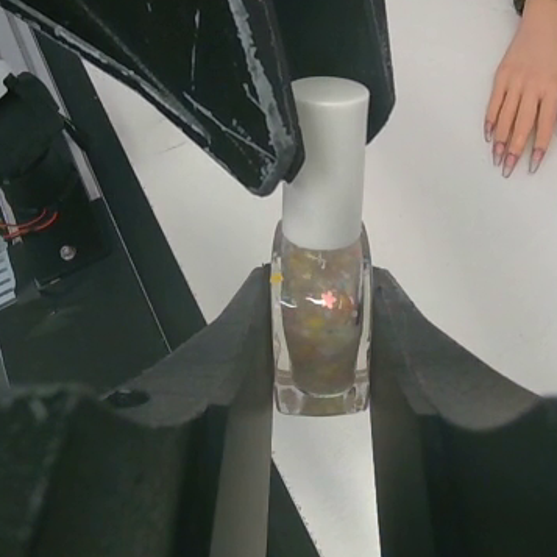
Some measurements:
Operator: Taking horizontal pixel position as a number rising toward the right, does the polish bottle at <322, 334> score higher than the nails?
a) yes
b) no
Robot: b
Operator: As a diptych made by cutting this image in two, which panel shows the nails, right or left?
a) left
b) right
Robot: b
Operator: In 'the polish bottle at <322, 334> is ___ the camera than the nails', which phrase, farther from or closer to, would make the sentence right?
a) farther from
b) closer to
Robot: b
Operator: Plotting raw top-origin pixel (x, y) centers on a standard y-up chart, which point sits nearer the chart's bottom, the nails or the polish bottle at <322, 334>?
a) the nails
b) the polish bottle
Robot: a
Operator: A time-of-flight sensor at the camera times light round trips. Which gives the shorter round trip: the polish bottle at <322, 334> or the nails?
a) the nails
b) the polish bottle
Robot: b
